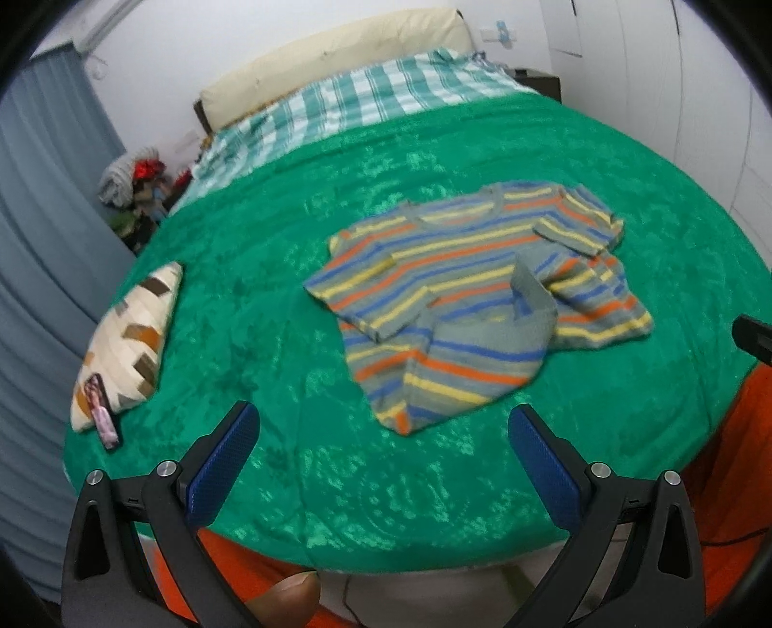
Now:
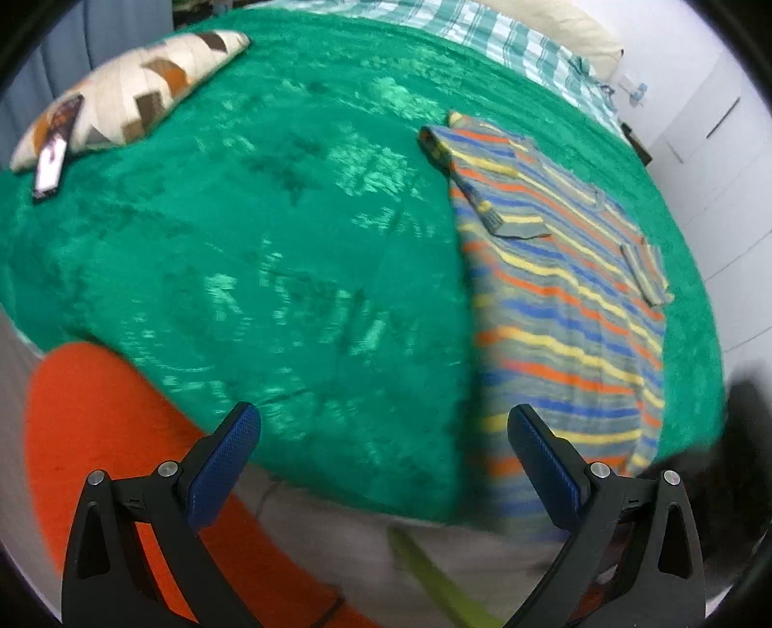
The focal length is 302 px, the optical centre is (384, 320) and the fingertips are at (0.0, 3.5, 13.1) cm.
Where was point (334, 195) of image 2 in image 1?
[268, 388]
